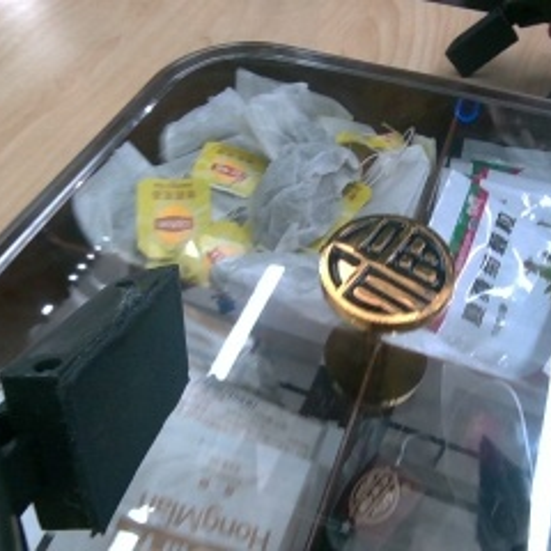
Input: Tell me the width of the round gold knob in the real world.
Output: The round gold knob is approximately 32mm in width.
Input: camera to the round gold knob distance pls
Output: The round gold knob lies at roughly 120mm from the camera.
